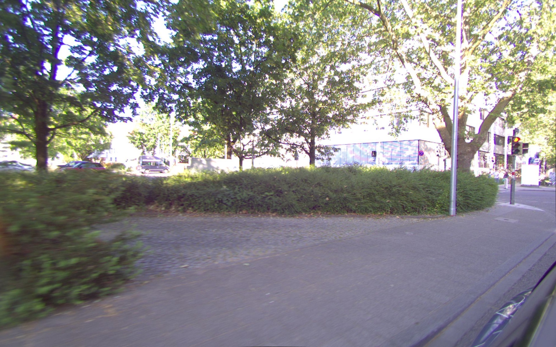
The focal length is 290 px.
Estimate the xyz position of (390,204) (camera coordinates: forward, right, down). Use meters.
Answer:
(8.90, 3.61, 1.02)

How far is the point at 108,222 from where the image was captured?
23.3 feet

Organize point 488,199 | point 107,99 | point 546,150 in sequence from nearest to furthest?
point 107,99 < point 488,199 < point 546,150

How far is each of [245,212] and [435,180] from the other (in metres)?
7.06

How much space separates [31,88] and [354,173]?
1212cm

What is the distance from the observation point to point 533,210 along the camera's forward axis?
11198 millimetres

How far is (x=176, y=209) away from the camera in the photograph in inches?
337

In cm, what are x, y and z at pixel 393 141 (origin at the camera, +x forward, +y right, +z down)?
(3918, 1632, -375)

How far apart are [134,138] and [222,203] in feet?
261

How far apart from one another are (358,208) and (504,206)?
7372mm

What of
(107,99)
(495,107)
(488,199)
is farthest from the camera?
(495,107)

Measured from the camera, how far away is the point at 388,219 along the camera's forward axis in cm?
828

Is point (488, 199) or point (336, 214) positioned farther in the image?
point (488, 199)

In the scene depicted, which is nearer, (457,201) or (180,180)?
(180,180)

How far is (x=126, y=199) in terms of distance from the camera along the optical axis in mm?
8610

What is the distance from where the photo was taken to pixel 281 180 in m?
9.52

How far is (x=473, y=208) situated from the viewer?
35.2ft

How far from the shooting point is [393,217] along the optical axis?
8.74 meters

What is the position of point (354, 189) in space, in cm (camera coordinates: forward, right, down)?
(911, 255, 59)

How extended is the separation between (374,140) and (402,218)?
34952 millimetres

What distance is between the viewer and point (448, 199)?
377 inches

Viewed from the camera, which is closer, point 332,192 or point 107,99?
point 332,192

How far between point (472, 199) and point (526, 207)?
392cm
